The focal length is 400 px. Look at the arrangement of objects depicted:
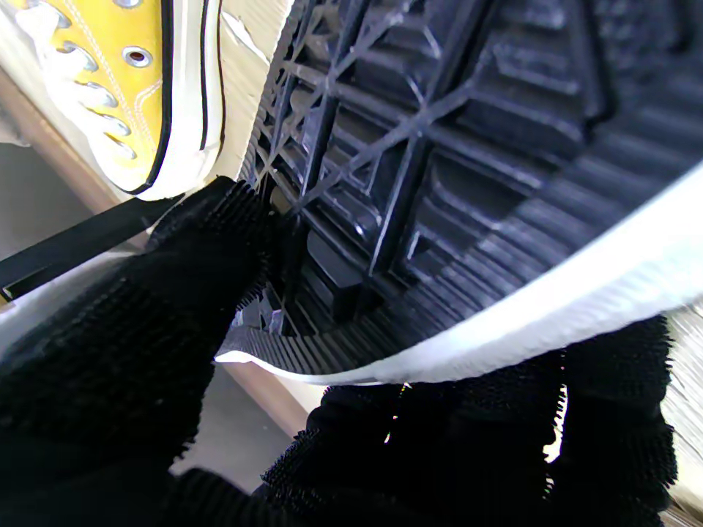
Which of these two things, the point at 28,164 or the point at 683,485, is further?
the point at 28,164

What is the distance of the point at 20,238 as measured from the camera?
49.0 centimetres

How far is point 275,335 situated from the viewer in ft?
0.292

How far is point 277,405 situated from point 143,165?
1.027 ft

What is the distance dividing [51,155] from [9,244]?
0.137m

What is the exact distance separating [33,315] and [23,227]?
143mm

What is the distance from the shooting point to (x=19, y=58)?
466mm

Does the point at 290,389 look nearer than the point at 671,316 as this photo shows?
No

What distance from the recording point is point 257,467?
0.419 meters

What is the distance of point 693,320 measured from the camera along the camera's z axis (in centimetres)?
8.9

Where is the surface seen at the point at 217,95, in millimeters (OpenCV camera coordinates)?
(-60, -75, 187)

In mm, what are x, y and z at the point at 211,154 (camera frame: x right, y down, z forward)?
(-74, -58, 220)

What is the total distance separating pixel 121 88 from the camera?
0.168 m

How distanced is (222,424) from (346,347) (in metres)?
0.420

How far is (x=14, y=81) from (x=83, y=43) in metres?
0.577

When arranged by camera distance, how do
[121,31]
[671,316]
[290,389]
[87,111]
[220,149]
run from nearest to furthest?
[671,316]
[121,31]
[87,111]
[220,149]
[290,389]

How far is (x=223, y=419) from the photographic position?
436 millimetres

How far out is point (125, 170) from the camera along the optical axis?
216 mm

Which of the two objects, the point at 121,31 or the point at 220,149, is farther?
the point at 220,149

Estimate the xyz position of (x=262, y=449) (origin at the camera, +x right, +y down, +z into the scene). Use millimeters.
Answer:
(-95, 200, 428)

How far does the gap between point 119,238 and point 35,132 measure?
38.9cm

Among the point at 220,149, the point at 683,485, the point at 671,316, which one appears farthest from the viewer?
the point at 220,149

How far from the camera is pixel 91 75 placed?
0.165 metres
